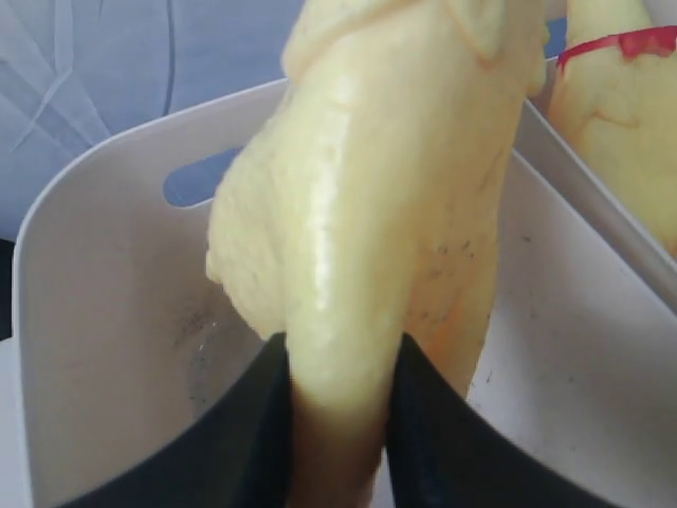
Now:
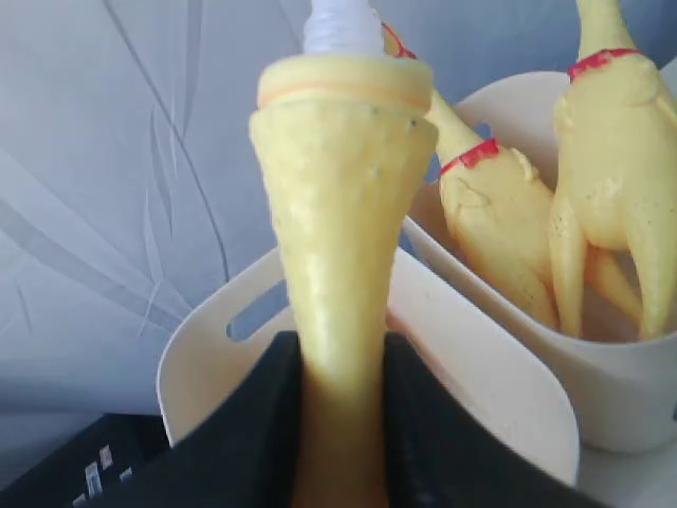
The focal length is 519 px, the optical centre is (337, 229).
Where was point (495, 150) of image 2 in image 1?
[671, 47]
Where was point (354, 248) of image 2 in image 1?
moved
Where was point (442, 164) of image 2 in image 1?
[578, 39]
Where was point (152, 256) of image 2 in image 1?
[64, 30]
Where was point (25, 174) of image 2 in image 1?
out of view
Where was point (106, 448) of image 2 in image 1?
out of view
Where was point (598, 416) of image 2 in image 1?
out of view
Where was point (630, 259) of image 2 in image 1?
out of view
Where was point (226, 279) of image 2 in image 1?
[168, 107]
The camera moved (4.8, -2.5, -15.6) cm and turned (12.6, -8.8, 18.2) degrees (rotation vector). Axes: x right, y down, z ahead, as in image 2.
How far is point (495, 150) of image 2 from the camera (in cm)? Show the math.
Same point in image 1: (671, 47)
Lens distortion: small
Corrected for the turn = (671, 47) rotated by (-12.6, 8.8, -18.2) degrees = (702, 45)
Parallax in x = 702 - 495 = 207 px
Pixels from centre = 702 - 337 = 365 px
Depth = (focal length * move right - pixels from centre * move ahead) / parallax = (519 * 4.8 - 365 * (-15.6)) / 207 = (2491.2 - (-5694)) / 207 = 8185.2 / 207 = 39.5 cm
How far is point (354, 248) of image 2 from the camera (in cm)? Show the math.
Same point in image 1: it moved, so can't triangulate
Depth by eye ~ 9.9 cm
